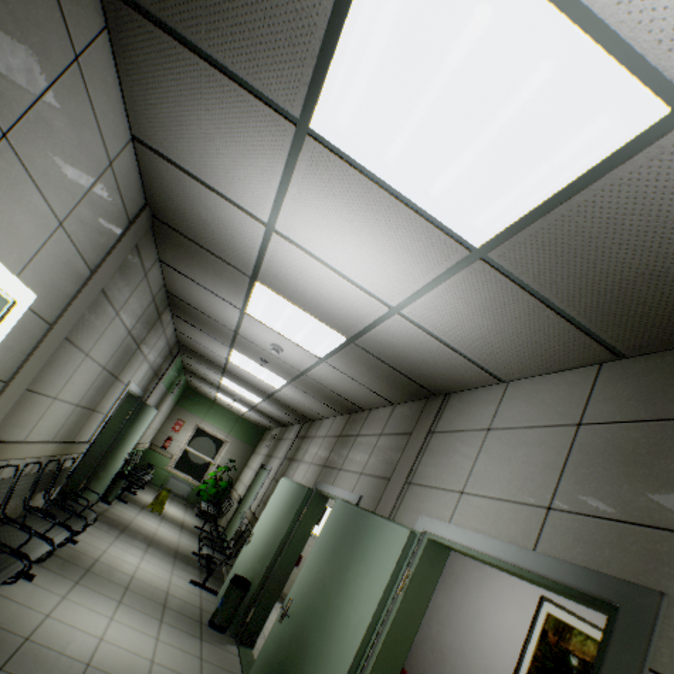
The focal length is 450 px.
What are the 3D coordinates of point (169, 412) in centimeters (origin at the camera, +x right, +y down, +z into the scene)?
(-536, 247, 1445)

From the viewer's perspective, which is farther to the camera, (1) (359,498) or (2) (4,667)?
(1) (359,498)

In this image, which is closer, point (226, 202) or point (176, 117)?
point (176, 117)

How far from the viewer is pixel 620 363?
2.40 m

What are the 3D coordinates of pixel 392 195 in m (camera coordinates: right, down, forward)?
(0.26, -0.66, 2.21)

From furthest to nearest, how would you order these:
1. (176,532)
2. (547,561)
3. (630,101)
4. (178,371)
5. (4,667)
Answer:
(178,371)
(176,532)
(4,667)
(547,561)
(630,101)

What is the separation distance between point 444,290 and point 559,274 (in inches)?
27.2

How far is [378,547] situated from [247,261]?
244 centimetres

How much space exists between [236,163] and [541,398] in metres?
2.30

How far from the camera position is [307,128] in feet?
6.99

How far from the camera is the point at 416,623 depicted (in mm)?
2857

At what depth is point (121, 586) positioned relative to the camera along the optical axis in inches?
206

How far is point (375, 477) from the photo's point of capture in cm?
448

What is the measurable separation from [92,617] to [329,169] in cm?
459

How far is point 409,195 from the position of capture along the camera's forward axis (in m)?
2.14

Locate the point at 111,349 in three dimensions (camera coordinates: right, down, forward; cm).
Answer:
(-247, 16, 501)

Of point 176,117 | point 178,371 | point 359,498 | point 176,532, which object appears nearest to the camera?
point 176,117

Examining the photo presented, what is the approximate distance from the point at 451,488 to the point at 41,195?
3.03m

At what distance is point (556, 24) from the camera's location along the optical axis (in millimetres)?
1303

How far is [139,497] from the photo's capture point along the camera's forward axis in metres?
11.4

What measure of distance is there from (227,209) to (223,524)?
36.0 ft

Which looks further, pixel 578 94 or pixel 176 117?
pixel 176 117

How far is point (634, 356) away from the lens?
2337 mm
